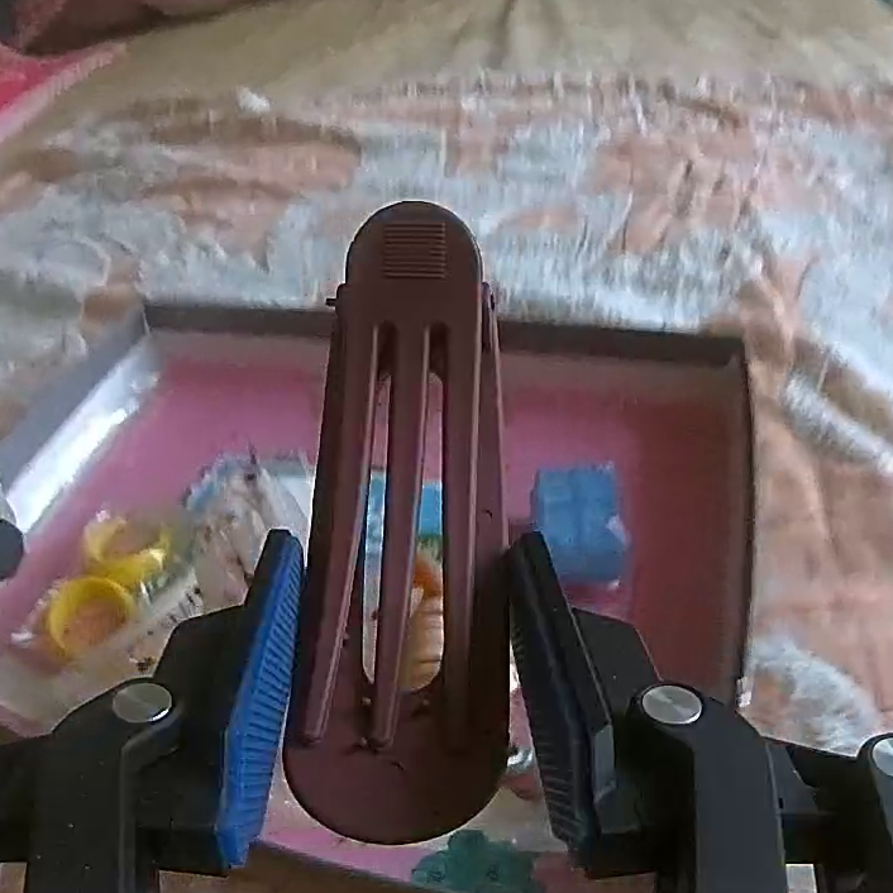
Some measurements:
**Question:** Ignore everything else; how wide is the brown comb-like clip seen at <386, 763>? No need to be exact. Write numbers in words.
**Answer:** Twenty-nine millimetres.

